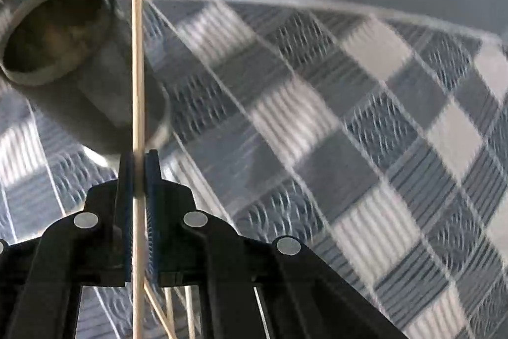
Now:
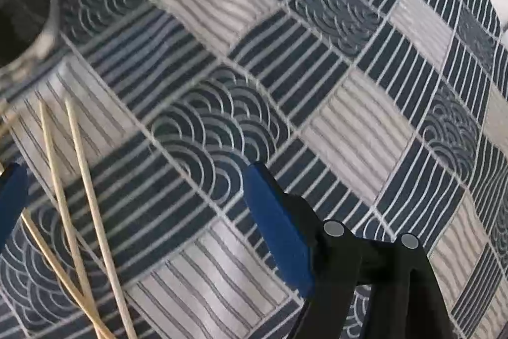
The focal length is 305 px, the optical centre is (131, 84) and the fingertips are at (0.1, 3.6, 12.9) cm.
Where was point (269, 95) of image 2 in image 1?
[315, 201]
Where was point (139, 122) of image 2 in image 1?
[225, 212]
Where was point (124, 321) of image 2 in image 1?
out of view
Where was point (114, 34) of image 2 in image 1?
[213, 138]
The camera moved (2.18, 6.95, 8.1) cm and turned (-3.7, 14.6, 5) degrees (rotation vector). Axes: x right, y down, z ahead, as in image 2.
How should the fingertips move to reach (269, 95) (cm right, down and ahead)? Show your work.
Match in image 1: (315, 201)
Lens distortion: too large to triangulate
Depth by eye ≈ 18.7 cm
Right of the camera ≈ 9.1 cm
Down from the camera ≈ 0.7 cm
From the fingertips = (right, down, depth) - fingertips = (9.1, 0.7, 18.7) - (0.1, 3.6, 12.9) = (9.0, -2.9, 5.8) cm
Would the fingertips close on that exact spot? no
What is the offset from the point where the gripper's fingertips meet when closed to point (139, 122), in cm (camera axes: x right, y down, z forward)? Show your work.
Match in image 1: (225, 212)
Lens distortion: too large to triangulate
Depth by eye ≈ 19.5 cm
Right of the camera = (x - centre x) · depth / focal length = (139 - 131) · 19.5 / 305 = 0.5 cm
Down from the camera = (y - centre y) · depth / focal length = (122 - 84) · 19.5 / 305 = 2.4 cm
From the fingertips = (right, down, depth) - fingertips = (0.5, 2.4, 19.5) - (0.1, 3.6, 12.9) = (0.4, -1.2, 6.6) cm
Would the fingertips close on that exact spot? no
